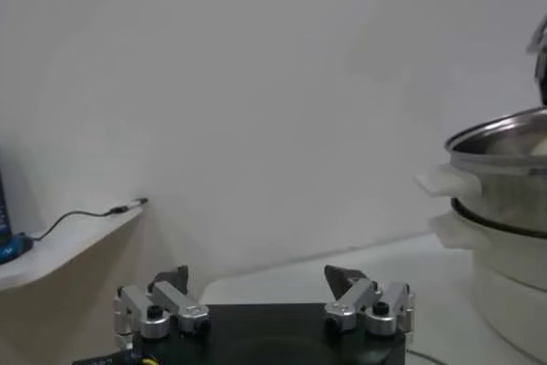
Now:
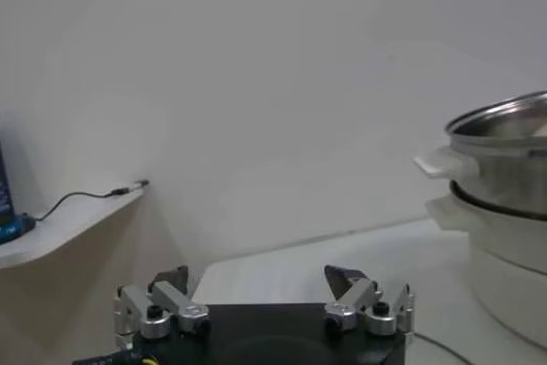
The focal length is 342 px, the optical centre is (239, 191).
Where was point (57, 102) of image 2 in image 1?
[56, 121]
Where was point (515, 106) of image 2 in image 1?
[512, 122]
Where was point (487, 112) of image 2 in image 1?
[486, 128]
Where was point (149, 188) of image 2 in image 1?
[148, 205]
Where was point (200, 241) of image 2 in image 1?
[200, 259]
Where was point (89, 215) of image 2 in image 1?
[88, 234]
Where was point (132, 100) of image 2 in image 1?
[131, 118]
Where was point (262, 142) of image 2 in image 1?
[261, 159]
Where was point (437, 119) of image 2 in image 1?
[435, 135]
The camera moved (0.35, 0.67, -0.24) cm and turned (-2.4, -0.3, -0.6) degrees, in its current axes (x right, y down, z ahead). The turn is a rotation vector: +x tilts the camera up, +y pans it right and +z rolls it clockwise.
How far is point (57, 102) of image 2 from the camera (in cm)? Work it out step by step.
Match in image 1: (56, 121)
Lens distortion: small
Without the rotation = (56, 121) rotated by (2.4, 0.3, 0.6) degrees = (57, 104)
Disparity in y = 104 - 102 = 2 px, too small to triangulate
Depth ≈ 76.4 cm
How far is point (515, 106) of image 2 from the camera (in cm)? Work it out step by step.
Match in image 1: (512, 122)
Lens distortion: small
Without the rotation = (512, 122) rotated by (2.4, 0.3, 0.6) degrees = (518, 110)
Disparity in y = 110 - 106 = 4 px, too small to triangulate
Depth ≈ 44.4 cm
